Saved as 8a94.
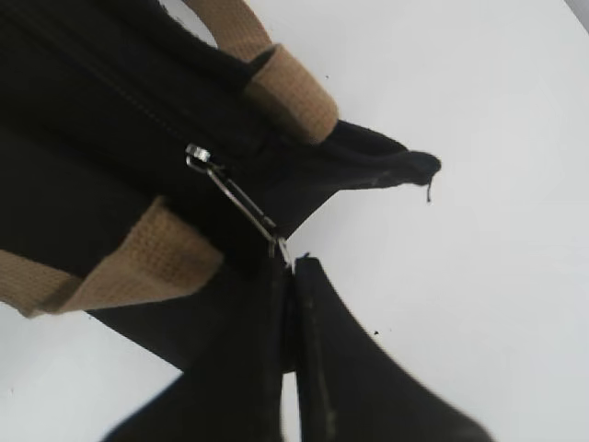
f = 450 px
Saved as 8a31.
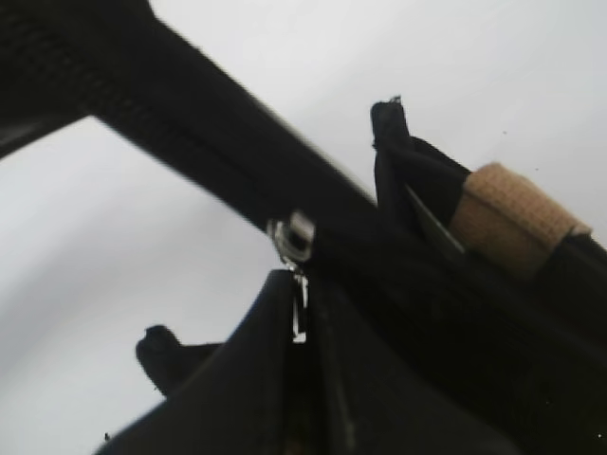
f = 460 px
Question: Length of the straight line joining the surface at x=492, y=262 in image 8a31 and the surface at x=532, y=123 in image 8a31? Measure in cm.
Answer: 21.5 cm

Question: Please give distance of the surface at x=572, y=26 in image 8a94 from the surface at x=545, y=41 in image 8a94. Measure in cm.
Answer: 3.0 cm

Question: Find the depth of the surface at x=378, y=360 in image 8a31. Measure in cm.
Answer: 7.8 cm

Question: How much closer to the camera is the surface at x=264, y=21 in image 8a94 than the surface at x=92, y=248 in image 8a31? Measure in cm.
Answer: 6.6 cm

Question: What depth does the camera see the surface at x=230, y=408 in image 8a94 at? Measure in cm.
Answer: 6.1 cm

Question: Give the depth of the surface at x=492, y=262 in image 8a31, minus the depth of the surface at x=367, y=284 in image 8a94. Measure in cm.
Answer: -18.5 cm

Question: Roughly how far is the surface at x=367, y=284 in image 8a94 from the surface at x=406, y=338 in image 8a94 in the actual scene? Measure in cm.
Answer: 4.9 cm

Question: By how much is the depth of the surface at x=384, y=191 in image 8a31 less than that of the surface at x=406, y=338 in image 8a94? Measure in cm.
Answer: 18.2 cm

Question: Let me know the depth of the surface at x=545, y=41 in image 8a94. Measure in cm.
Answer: 34.1 cm

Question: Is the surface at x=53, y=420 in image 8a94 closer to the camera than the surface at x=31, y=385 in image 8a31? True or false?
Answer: True

